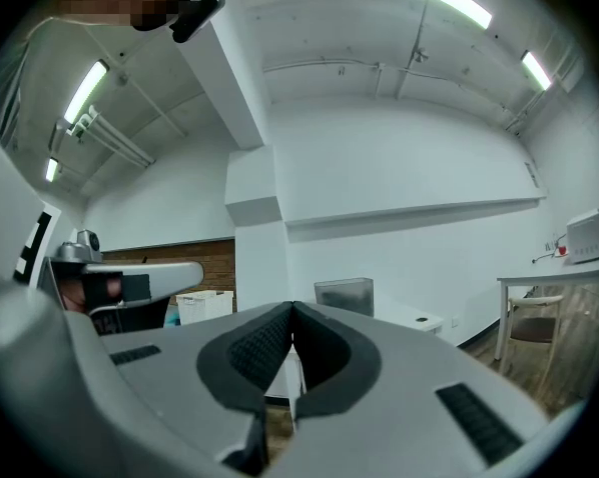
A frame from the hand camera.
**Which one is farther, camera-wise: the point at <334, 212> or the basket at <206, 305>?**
The point at <334, 212>.

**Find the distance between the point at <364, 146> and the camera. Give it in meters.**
1.193 m.

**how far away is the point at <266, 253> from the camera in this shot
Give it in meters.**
1.070 m.

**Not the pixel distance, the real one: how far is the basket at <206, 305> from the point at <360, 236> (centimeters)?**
119.0 cm.

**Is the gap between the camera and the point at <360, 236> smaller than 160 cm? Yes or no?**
Yes.

